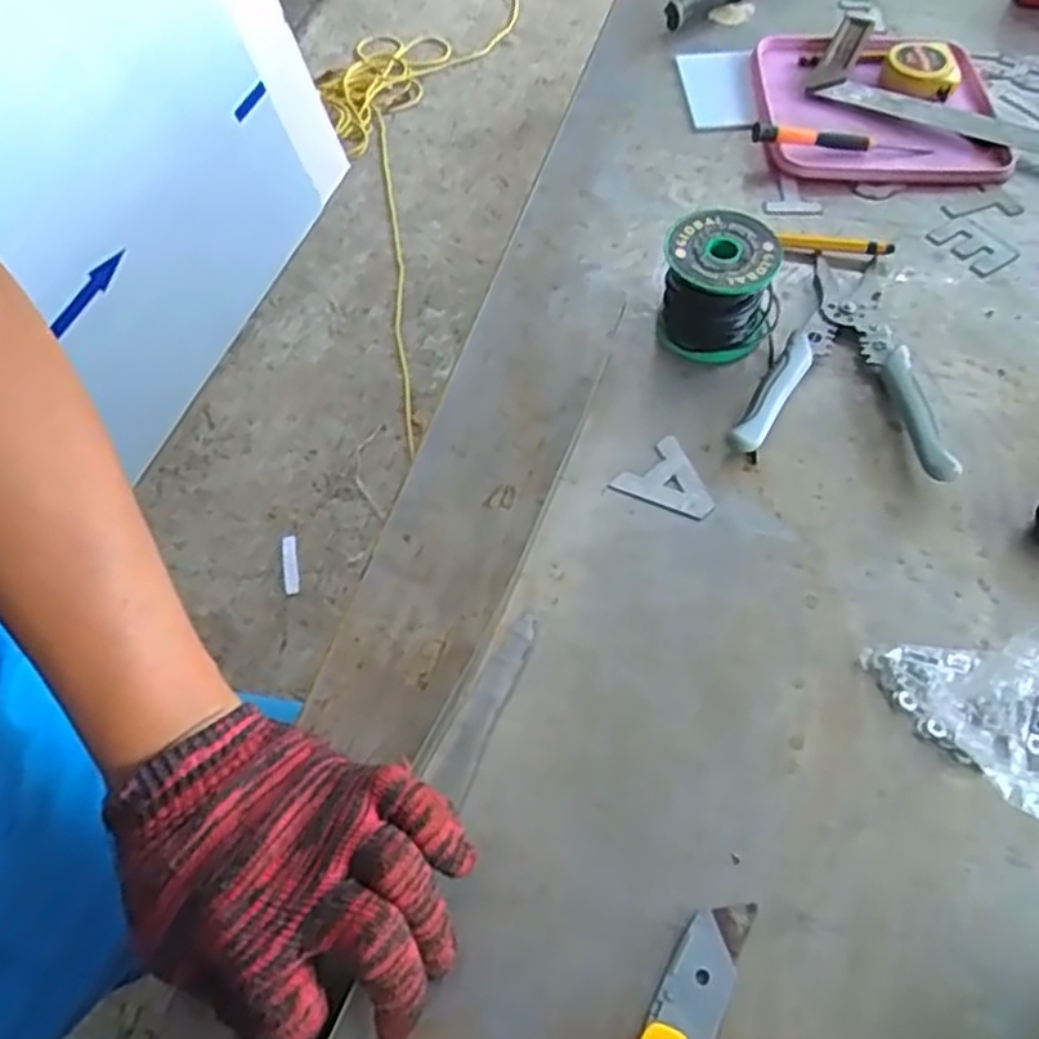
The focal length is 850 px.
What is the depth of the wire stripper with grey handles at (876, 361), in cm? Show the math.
Opposite edges: (727, 437), (942, 437)
True span ≈ 13.7 cm
Span in pixels = 942 − 727 = 215 px
Depth = focal length × true span / span in pixels = 850 × 13.7 / 215 = 54.2 cm
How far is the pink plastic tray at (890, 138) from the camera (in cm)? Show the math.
Opposite edges: (755, 110), (993, 110)
True span ≈ 19.3 cm
Span in pixels = 993 − 755 = 238 px
Depth = focal length × true span / span in pixels = 850 × 19.3 / 238 = 68.9 cm
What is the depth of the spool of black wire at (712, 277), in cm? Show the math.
Opposite edges: (719, 209), (719, 365)
True span ≈ 10.0 cm
Span in pixels = 365 − 209 = 156 px
Depth = focal length × true span / span in pixels = 850 × 10.0 / 156 = 54.5 cm
